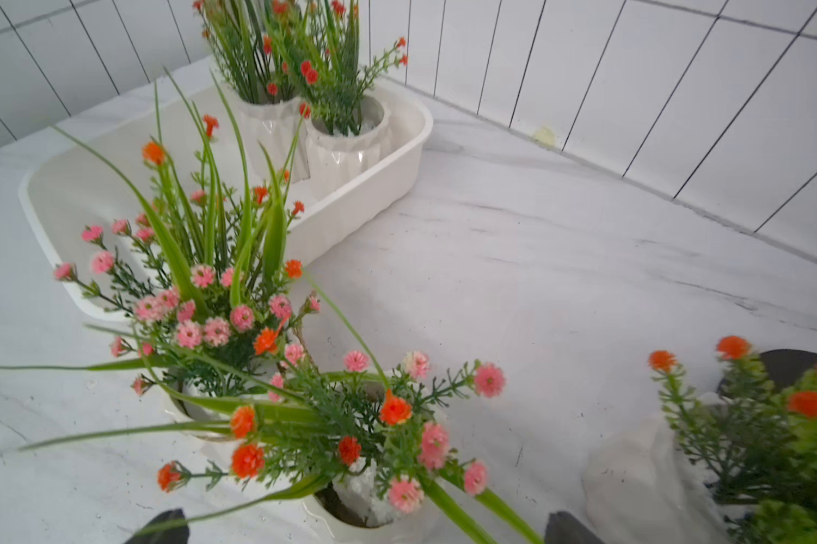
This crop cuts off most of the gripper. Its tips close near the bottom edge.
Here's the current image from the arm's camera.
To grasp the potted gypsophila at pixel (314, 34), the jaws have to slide left.
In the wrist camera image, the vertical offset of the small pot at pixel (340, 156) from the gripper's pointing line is 65 millimetres up.
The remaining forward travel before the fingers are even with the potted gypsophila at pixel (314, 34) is 296 millimetres.
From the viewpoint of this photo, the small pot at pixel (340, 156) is 343 millimetres away.
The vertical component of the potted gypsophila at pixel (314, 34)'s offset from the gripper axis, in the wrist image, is 150 millimetres up.
